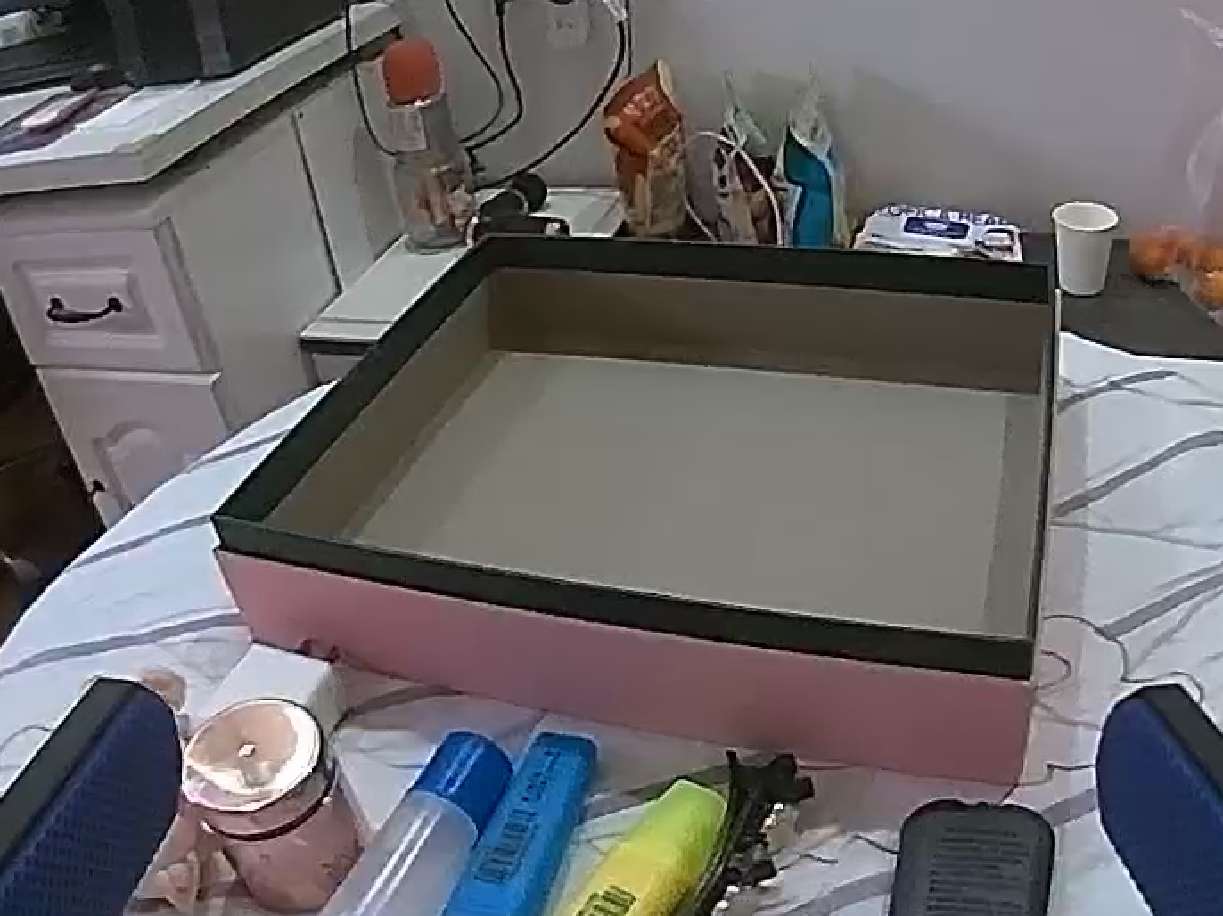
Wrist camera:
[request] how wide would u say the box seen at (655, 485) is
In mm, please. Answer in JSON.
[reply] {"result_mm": 299}
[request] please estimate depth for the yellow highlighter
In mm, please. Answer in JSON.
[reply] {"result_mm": 285}
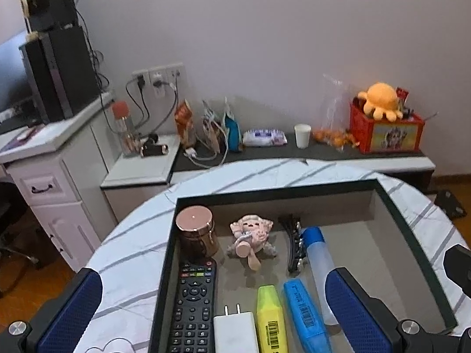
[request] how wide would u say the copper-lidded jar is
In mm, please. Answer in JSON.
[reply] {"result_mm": 41}
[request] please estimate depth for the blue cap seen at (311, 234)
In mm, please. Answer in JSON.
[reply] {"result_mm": 308}
